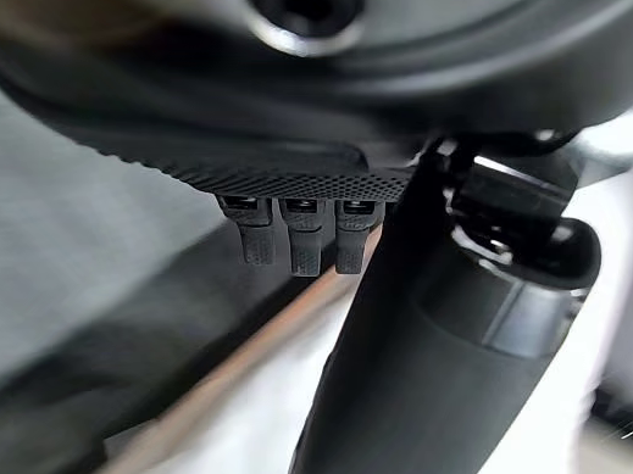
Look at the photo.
**which one closer to camera, pixel (315, 461) or pixel (137, 100)?**
pixel (137, 100)

**So how far is pixel (590, 229) from pixel (315, 461) in inches? Number only.**
3.1

**For the log: distance between pixel (442, 308) and pixel (340, 340) in inches? Number only.**
1.2

**Is it the case that pixel (442, 308) lies farther from the camera than pixel (340, 340)?**
no

**From the camera, how far is pixel (262, 152) in inches? Number only.**
2.6

**Is the separation between pixel (322, 126) and the camera under 0.92 in?**
no

**i need the depth for pixel (590, 229)
Give it in inches. Number only.**
2.6

**How far is pixel (137, 100) located from pixel (262, 152) in inches? Number only.**
0.8

